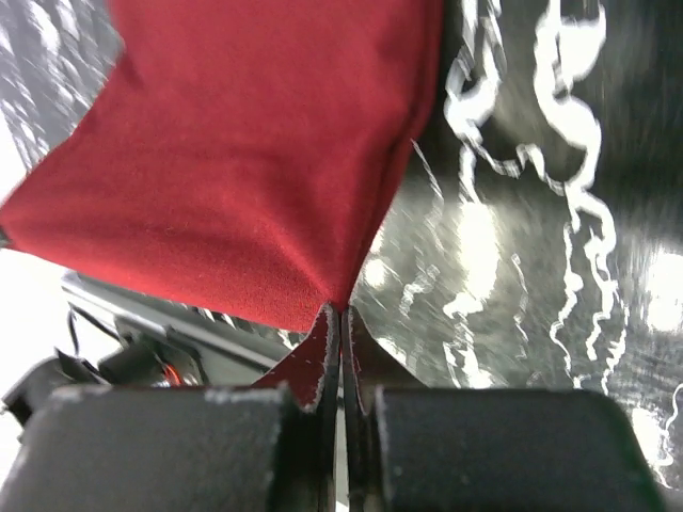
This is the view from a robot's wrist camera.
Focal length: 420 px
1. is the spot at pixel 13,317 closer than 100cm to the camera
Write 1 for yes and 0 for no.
1
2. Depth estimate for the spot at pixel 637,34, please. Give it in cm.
Roughly 14.7cm.
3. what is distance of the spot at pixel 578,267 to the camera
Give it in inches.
I'd estimate 7.4in.
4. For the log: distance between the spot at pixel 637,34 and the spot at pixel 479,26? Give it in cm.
That's roughly 5.9cm.
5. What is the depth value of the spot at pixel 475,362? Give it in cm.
24.2cm.
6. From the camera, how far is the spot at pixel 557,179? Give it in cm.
18.0cm or so.
